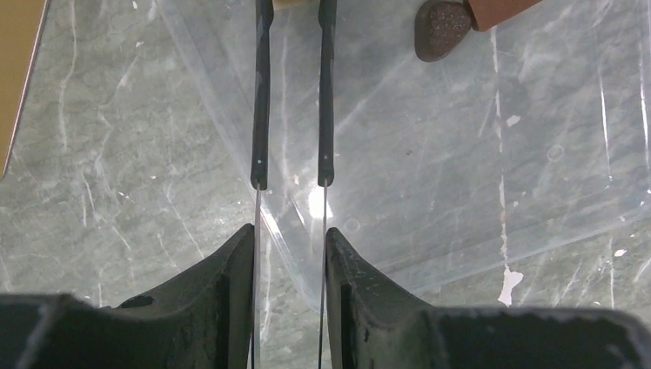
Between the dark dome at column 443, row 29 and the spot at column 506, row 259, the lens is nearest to the dark dome at column 443, row 29.
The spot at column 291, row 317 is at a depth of 296 millimetres.
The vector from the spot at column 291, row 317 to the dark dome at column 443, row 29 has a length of 228 millimetres.
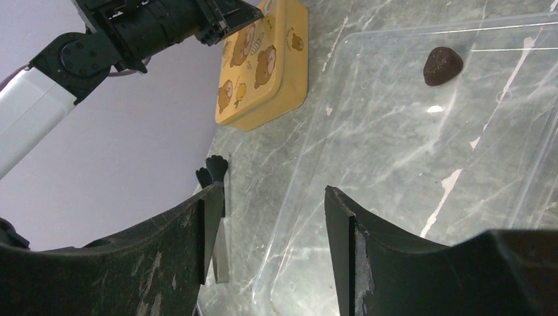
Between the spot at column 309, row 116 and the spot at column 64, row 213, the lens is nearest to the spot at column 309, row 116.
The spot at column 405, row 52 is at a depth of 303 millimetres.
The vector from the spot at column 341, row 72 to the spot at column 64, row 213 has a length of 618 millimetres.
